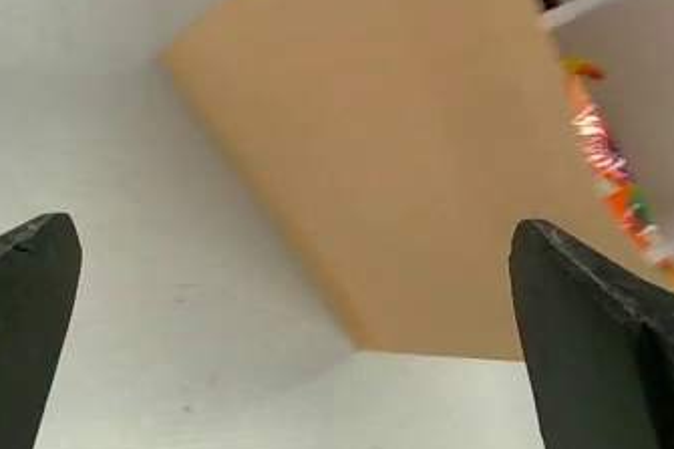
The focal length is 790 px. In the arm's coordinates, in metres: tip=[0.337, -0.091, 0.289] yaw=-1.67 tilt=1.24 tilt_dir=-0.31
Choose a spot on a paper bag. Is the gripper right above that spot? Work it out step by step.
Paper bag: at (381, 87)
Spot straight below the gripper: (20, 325)
Error right in the picture ≈ 0.093 m
Error up in the picture ≈ 0.083 m
Picture right, in the arm's axes = (cos(yaw), sin(yaw)) = (cos(-1.67), sin(-1.67)) = (-0.099, -0.995)
Picture up, in the arm's axes = (-sin(yaw), cos(yaw)) = (0.995, -0.099)
Move = error right × picture right + error up × picture up = 0.093 × (-0.099, -0.995) + 0.083 × (0.995, -0.099) = (0.073, -0.101) m
Goal = tip + move = (0.337, -0.091) + (0.073, -0.101) = (0.410, -0.192) m
Distance to move = √(0.073² + (-0.101)²) = 0.125 m
Lined up (within 0.02 m)? 0.125 ≥ 0.02, so no
